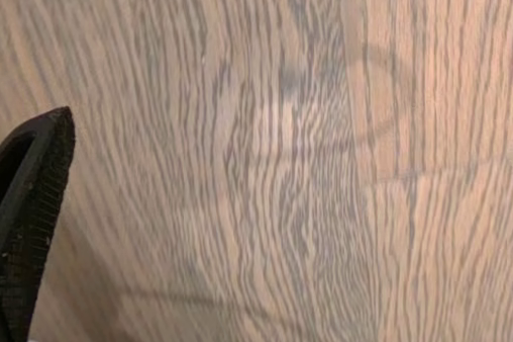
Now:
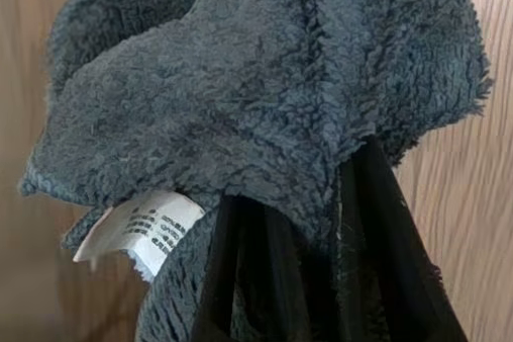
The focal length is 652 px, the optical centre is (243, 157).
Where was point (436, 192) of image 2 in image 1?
[442, 217]
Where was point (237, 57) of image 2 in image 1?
moved
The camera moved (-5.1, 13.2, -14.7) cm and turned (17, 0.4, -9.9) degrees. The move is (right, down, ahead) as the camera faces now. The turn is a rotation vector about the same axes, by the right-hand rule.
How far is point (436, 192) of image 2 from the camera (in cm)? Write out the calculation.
In image 1: (442, 217)
Lens distortion: small
Without the rotation = (442, 217) rotated by (-17, -0.4, 9.9) degrees = (422, 460)
Disparity in y = 460 − 192 = 268 px
Pixels from centre = 460 − 157 = 303 px
Depth = (focal length × move down − pixels from centre × move ahead) ÷ disparity = (652 × 13.2 − 303 × (-14.7)) ÷ 268 = (8606.4 − (-4454.1)) ÷ 268 = 13060.5 ÷ 268 = 48.7 cm
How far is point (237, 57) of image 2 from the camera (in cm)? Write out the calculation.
In image 1: it moved, so can't triangulate
Depth by eye ≈ 11.5 cm
